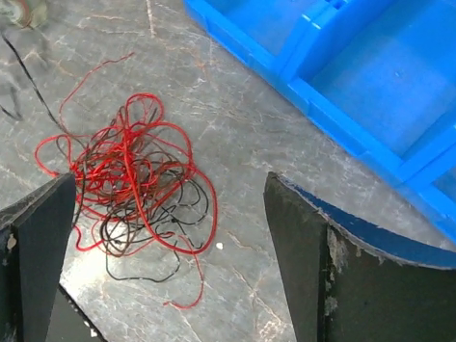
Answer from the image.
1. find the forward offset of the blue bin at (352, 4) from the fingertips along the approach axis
Approximately 0.229 m.
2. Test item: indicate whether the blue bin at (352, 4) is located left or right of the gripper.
The answer is right.
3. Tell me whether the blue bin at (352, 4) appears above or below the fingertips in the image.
In the image, the blue bin at (352, 4) is above the fingertips.
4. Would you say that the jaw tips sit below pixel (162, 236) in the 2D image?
No.
